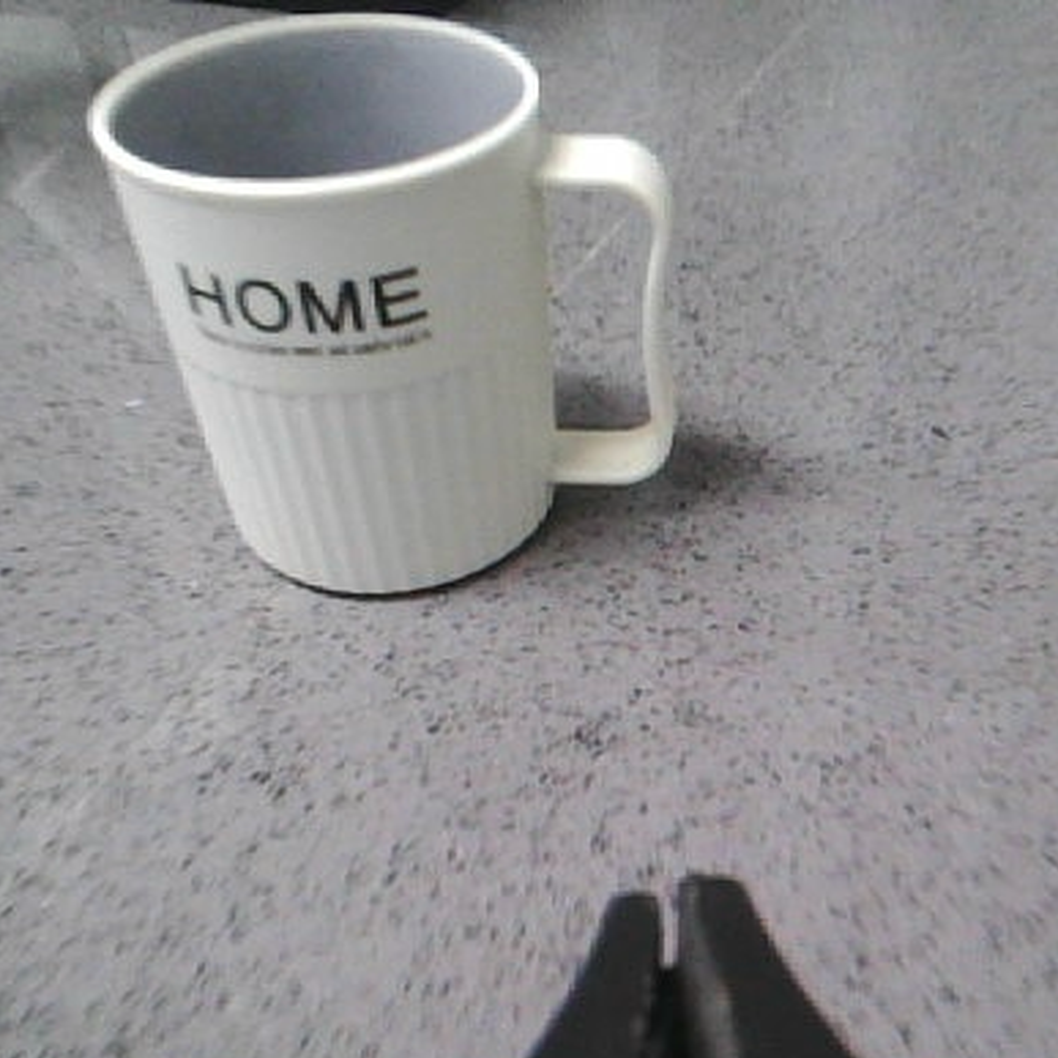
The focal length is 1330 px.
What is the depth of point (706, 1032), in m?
0.089
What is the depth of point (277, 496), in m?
0.270
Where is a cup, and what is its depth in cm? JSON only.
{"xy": [318, 266], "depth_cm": 22.4}
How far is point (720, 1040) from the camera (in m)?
0.087
